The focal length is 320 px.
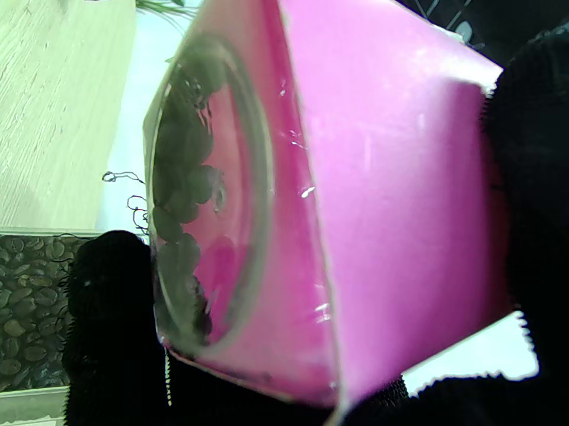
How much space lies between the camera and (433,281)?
0.213ft

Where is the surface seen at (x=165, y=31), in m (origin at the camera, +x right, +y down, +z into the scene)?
(-0.322, -0.494, 0.879)

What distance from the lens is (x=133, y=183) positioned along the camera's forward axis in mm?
636

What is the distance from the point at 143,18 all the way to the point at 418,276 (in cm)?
104.5

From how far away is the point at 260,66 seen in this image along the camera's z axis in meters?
0.061

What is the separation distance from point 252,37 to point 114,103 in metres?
0.677

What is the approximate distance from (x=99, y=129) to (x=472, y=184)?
59.0cm

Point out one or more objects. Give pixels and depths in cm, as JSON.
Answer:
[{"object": "pink jar", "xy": [387, 206], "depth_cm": 6.3}]

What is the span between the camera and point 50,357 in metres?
0.172

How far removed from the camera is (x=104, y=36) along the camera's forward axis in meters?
0.522

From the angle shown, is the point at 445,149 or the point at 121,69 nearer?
the point at 445,149

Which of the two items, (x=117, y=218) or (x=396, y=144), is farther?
(x=117, y=218)

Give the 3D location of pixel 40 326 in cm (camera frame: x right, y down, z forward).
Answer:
(-13.0, 6.1, 17.3)

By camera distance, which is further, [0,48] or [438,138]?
[0,48]

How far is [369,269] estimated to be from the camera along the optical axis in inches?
2.33

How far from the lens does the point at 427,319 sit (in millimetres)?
63

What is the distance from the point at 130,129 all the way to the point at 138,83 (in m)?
0.146

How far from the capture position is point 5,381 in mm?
164
